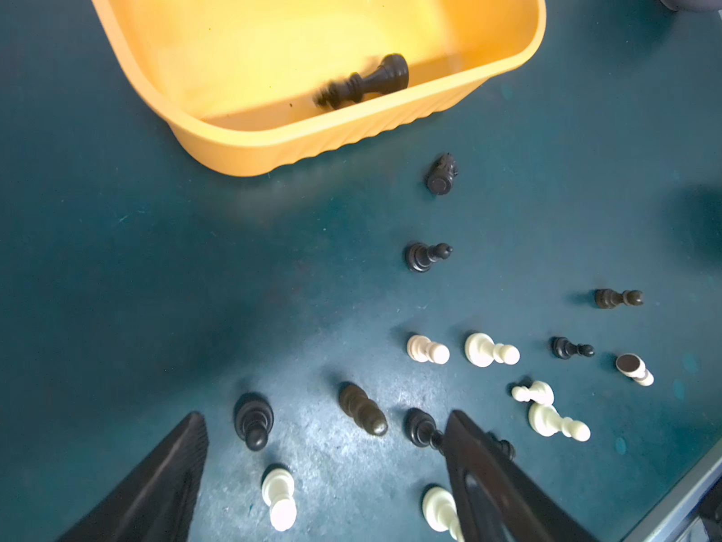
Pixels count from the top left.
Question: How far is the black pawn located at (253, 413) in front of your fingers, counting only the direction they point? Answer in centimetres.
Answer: 4.8 cm

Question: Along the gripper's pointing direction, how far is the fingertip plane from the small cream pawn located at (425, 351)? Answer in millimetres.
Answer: 80 mm

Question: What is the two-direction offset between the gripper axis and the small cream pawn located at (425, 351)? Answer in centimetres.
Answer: 6.2 cm to the right and 4.0 cm down

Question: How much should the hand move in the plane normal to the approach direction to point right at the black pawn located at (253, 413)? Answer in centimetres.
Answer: 3.7 cm to the left and 5.0 cm down

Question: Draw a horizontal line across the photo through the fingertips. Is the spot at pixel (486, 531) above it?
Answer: No

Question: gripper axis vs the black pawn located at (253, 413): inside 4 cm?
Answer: No

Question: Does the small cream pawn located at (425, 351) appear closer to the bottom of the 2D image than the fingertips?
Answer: No

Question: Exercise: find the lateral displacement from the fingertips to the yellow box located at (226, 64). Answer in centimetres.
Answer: 6.1 cm to the left

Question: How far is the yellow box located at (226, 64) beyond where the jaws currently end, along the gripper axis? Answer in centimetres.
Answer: 16.0 cm

